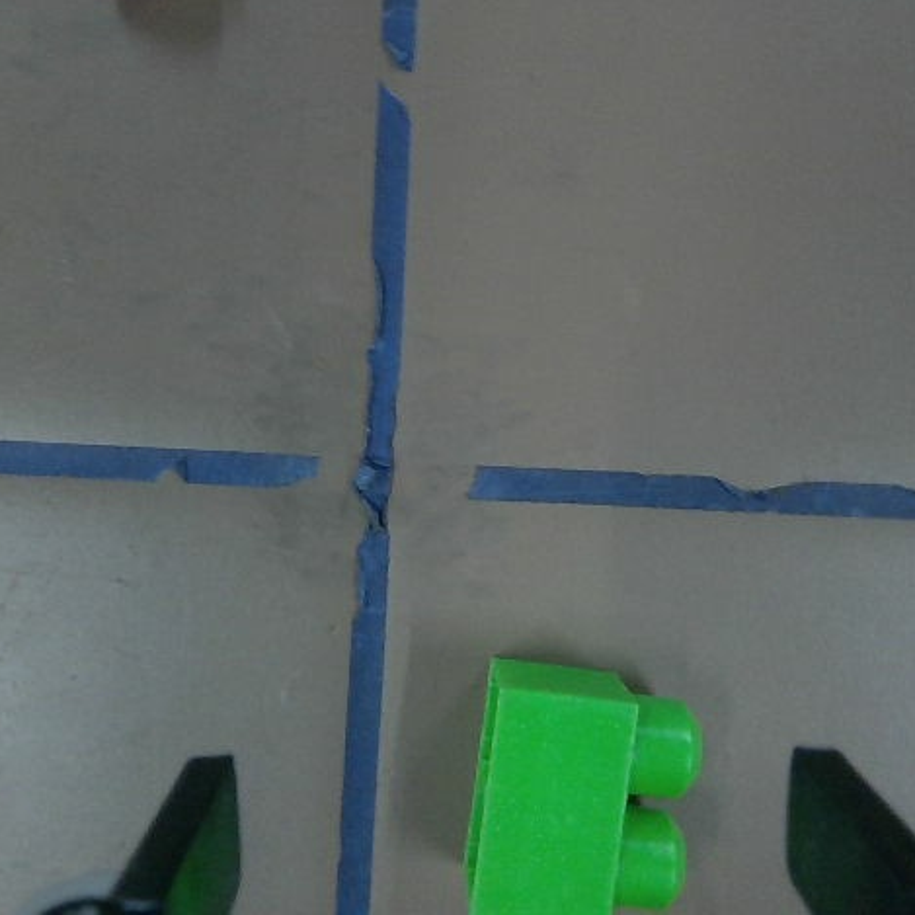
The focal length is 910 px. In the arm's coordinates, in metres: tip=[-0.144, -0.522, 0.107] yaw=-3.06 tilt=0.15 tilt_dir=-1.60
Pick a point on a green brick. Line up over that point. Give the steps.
Green brick: pixel (574, 744)
Going straight down, the gripper lands at: (477, 656)
Gap right in the picture ≈ 0.023 m
Gap up in the picture ≈ -0.017 m
Picture right, in the arm's axes = (cos(yaw), sin(yaw)) = (cos(-3.06), sin(-3.06)) = (-0.997, -0.082)
Picture up, in the arm's axes = (-sin(yaw), cos(yaw)) = (0.082, -0.997)
Move = gap right × picture right + gap up × picture up = 0.023 × (-0.997, -0.082) + (-0.017) × (0.082, -0.997) = (-0.024, 0.015) m
Target = tip + move = (-0.144, -0.522) + (-0.024, 0.015) = (-0.168, -0.507) m
Length of the move = √((-0.024)² + 0.015²) = 0.028 m
Lined up before the move (within 0.02 m)? 0.028 ≥ 0.02, so no
